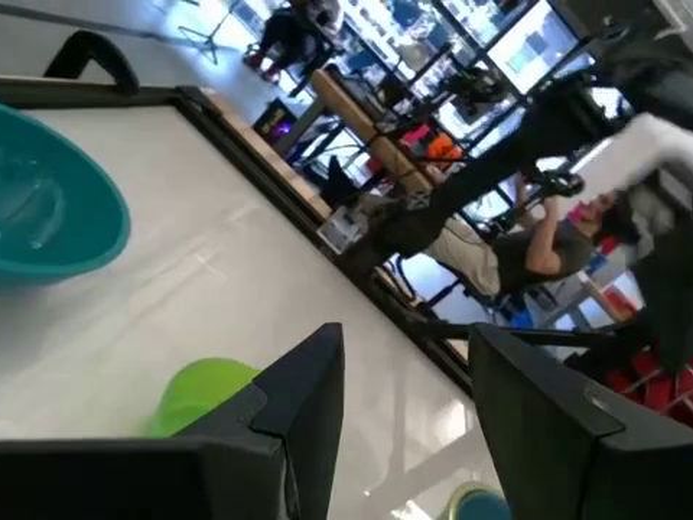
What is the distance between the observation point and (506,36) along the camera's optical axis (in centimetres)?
422.7

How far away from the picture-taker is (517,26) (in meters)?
4.19

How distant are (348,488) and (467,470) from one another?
26.2 cm

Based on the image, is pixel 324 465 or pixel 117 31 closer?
pixel 324 465

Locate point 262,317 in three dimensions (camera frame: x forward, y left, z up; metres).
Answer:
(0.534, 0.095, -0.065)

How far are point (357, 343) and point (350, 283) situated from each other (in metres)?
0.14

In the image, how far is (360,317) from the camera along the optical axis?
0.72 meters

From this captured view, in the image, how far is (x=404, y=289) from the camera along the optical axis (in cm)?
83.6

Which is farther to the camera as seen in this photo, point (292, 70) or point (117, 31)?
point (292, 70)

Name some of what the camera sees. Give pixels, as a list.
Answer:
- small lime green bowl [210,393]

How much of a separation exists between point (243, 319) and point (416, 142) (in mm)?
1998

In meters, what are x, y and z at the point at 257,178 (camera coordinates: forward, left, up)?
(0.770, 0.144, 0.133)

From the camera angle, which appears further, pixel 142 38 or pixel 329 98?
pixel 142 38

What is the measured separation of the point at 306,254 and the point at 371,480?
36.4 centimetres

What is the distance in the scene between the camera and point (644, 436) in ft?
0.18

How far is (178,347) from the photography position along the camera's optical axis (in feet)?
1.35

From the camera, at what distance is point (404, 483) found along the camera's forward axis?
20.19 inches

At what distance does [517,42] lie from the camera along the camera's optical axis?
4233 millimetres
